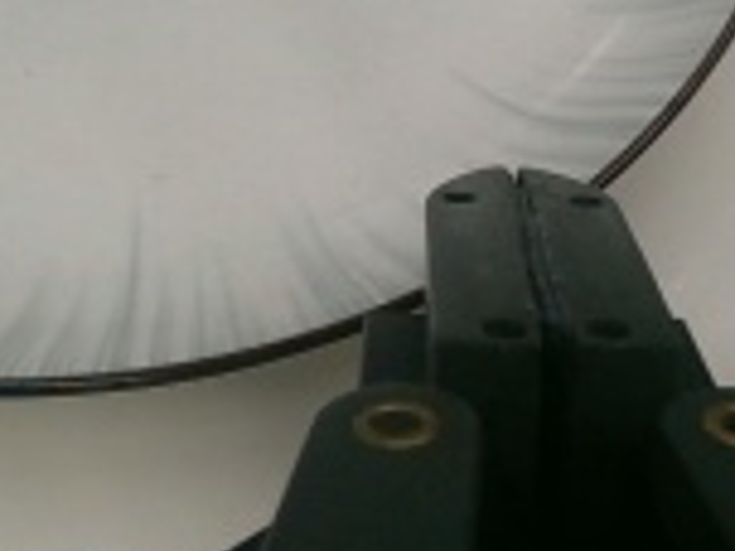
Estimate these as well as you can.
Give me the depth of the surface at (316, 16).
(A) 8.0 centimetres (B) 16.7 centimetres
B
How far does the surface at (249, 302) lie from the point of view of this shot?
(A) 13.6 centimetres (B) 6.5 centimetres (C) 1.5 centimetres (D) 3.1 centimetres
A
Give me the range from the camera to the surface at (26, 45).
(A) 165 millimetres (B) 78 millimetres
A
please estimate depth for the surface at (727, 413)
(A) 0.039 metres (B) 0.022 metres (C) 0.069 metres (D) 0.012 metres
C
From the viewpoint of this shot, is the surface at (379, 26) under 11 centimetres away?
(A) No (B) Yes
A
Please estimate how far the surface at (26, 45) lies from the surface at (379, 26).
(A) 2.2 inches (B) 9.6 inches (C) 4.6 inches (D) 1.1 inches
A
